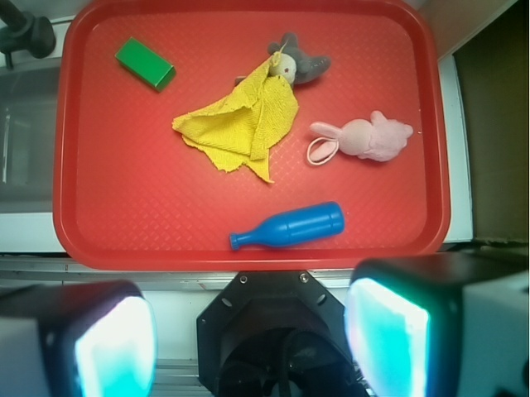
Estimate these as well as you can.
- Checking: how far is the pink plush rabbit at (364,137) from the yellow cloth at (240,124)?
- 12.0cm
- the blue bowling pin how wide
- 3.3cm
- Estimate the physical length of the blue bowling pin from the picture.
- 11.1cm
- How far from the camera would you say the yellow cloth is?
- 26.6cm
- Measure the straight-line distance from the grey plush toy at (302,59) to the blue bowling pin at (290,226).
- 15.8cm
